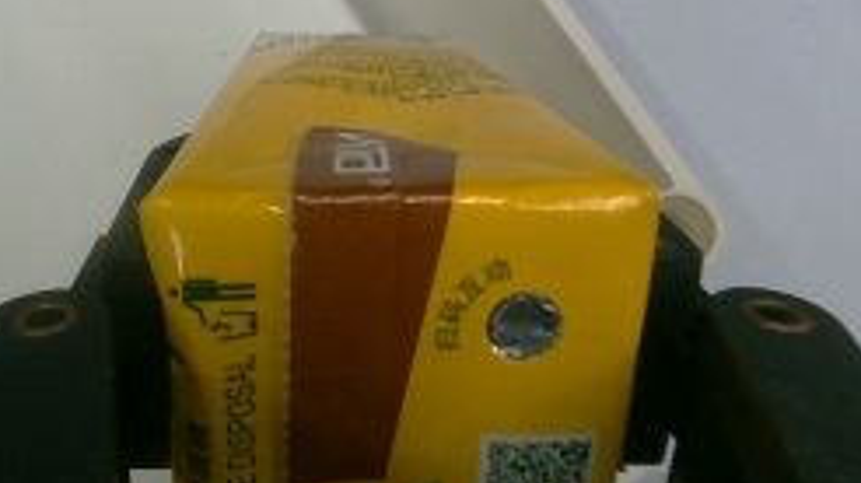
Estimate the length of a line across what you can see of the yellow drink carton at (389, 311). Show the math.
True span ≈ 4.4 cm
Endpoints: (166, 311), (642, 311)
Span in pixels = 642 - 166 = 476 px
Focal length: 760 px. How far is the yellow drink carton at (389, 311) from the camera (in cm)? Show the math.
Depth = focal length × true span / span in pixels = 760 × 4.4 / 476 = 7.0 cm
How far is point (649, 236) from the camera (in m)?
0.068
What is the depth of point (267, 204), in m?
0.067
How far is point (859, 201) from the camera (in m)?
0.247
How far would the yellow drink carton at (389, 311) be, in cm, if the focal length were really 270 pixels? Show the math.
Depth = focal length × true span / span in pixels = 270 × 4.4 / 476 = 2.5 cm
